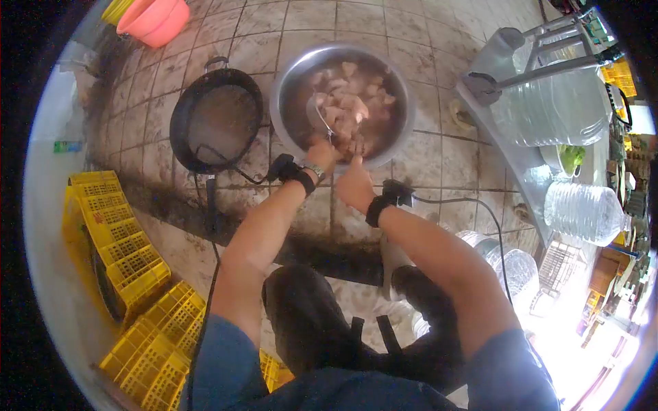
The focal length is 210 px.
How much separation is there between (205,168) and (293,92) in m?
0.383

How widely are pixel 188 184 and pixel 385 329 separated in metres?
0.782

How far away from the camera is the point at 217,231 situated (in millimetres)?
621

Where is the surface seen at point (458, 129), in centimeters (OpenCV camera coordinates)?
(46.3, -31.3, 72.1)

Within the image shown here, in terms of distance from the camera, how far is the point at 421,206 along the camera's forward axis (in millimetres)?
735

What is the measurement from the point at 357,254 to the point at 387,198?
0.403m

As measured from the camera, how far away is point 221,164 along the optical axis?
0.567 meters

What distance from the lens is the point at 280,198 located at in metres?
0.335

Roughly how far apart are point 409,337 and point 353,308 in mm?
331

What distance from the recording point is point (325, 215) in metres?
0.689

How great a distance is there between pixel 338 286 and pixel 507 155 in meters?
0.740

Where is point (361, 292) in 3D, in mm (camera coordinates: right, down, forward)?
(60, 311, 717)

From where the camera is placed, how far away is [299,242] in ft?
2.217

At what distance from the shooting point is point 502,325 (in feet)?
0.646

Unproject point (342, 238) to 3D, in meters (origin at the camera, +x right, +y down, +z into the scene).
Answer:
(-0.008, 0.109, 0.704)

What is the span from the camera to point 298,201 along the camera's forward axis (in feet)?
1.233

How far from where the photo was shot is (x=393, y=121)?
639 mm

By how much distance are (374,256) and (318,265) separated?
201mm
